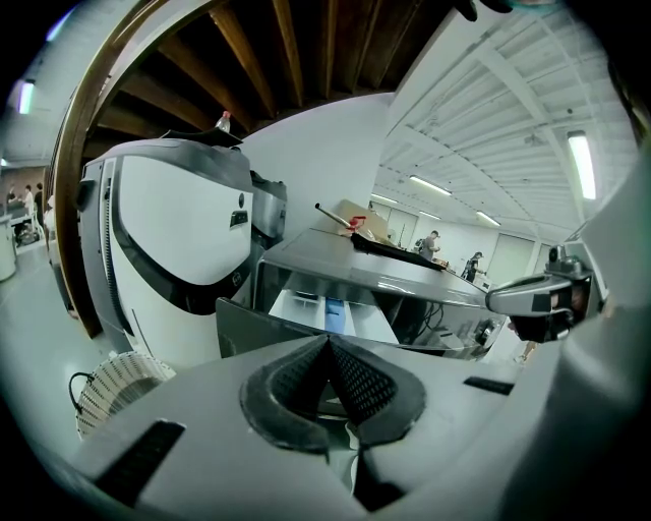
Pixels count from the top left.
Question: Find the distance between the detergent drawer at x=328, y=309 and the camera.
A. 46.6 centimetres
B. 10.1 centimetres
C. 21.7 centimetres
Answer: C

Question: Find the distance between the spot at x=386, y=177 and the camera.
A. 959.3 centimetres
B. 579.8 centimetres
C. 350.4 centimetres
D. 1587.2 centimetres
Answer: C

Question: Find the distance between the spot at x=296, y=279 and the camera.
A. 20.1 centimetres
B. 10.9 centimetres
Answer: A

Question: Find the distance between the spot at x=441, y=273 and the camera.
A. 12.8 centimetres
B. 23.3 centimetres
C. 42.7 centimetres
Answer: C

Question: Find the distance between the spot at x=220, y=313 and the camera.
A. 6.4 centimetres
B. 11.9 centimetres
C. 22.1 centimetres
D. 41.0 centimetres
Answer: B

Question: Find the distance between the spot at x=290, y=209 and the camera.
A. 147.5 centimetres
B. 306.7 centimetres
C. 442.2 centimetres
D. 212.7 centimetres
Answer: A

